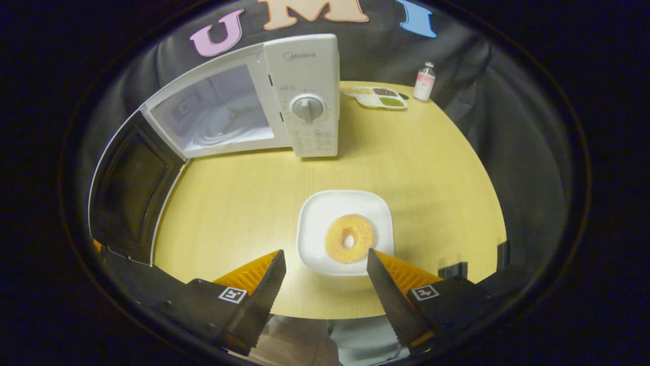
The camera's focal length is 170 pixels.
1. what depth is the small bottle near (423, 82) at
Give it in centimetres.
34.1 cm
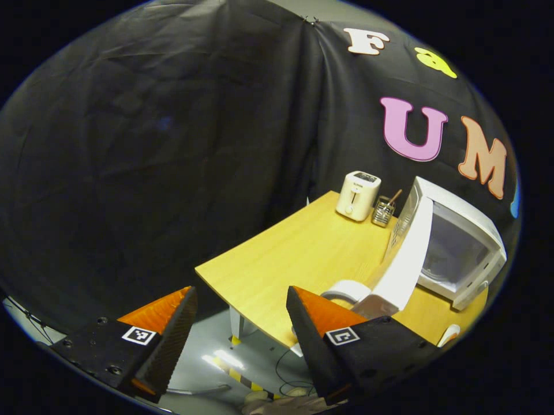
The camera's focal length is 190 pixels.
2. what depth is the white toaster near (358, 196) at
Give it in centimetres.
63.0 cm
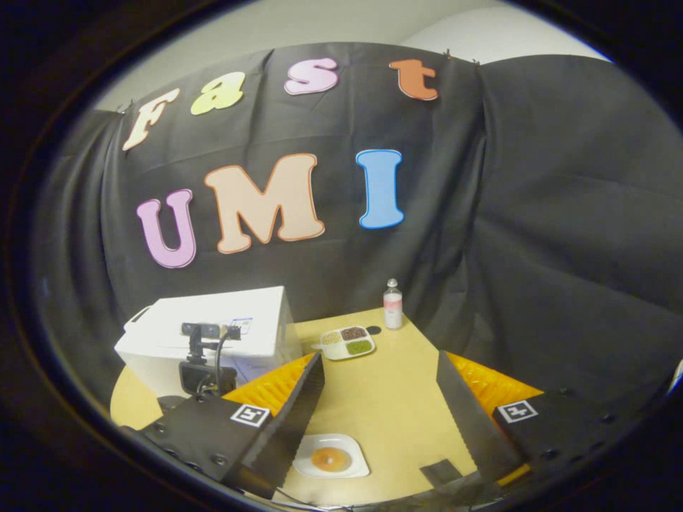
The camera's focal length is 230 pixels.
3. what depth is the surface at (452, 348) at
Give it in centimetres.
91.5 cm
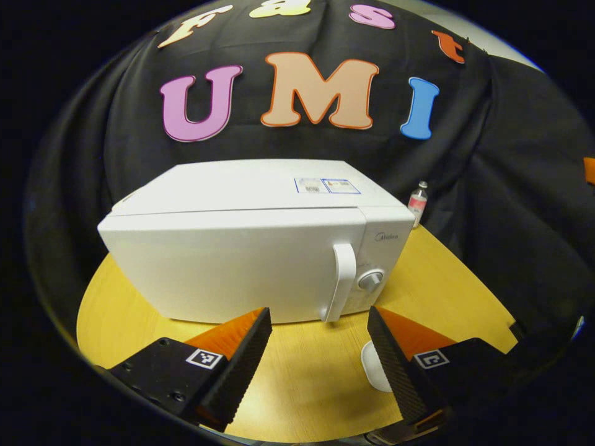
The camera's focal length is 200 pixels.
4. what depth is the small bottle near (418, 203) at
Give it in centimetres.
52.5 cm
